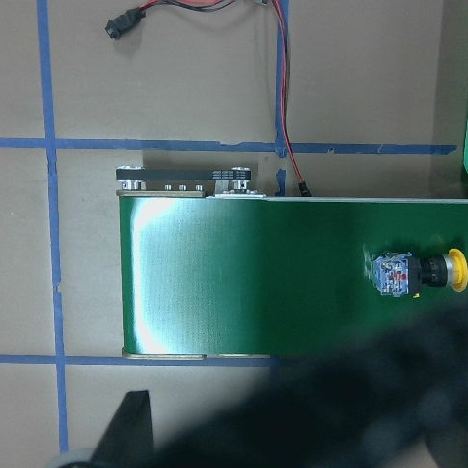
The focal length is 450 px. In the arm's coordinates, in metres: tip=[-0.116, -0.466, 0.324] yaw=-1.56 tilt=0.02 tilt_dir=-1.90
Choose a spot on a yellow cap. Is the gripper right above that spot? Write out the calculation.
Yellow cap: at (459, 265)
Going straight down, the gripper lands at: (258, 264)
Error right in the picture ≈ 0.182 m
Error up in the picture ≈ -0.004 m
Picture right, in the arm's axes = (cos(yaw), sin(yaw)) = (cos(-1.56), sin(-1.56)) = (0.011, -1.000)
Picture up, in the arm's axes = (-sin(yaw), cos(yaw)) = (1.000, 0.011)
Move = error right × picture right + error up × picture up = 0.182 × (0.011, -1.000) + (-0.004) × (1.000, 0.011) = (-0.002, -0.182) m
Goal = tip + move = (-0.116, -0.466) + (-0.002, -0.182) = (-0.118, -0.648) m
Distance to move = √((-0.002)² + (-0.182)²) = 0.182 m
Lined up (within 0.02 m)? 0.182 ≥ 0.02, so no
